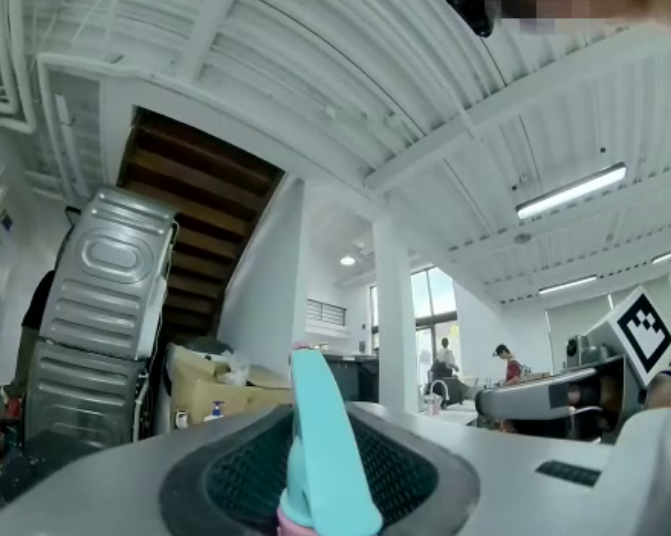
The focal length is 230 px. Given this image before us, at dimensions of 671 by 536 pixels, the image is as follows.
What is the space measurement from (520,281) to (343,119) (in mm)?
4713

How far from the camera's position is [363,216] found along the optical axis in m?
2.262

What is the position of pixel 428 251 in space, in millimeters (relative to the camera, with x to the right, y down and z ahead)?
(1208, -229, 2937)

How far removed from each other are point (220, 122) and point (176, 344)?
1635mm

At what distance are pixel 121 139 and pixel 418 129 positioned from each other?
2.257m

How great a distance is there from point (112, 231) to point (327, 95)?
1579mm

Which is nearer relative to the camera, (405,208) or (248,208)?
(248,208)

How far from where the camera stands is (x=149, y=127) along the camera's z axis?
124.3 cm

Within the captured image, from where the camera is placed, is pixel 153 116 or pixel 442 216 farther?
pixel 442 216

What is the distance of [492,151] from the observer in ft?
5.866

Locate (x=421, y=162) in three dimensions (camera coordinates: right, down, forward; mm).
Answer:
(687, -843, 1753)

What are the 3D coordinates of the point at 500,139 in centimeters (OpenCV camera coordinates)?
(140.7, -110.5, 166.2)

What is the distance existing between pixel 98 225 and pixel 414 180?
246.4 cm

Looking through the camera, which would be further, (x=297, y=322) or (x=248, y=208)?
(x=248, y=208)

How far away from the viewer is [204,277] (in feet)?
7.317

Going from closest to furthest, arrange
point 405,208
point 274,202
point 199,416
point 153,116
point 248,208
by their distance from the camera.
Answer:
point 199,416 → point 153,116 → point 248,208 → point 274,202 → point 405,208

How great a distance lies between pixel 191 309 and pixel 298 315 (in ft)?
5.322

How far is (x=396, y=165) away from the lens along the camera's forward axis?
6.233 ft

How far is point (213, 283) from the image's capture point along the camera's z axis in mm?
2319

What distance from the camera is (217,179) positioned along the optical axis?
5.815 feet

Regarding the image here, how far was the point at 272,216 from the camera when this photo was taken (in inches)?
86.55

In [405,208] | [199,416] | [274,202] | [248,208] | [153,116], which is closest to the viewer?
[199,416]

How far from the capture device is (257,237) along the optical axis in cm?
236.8
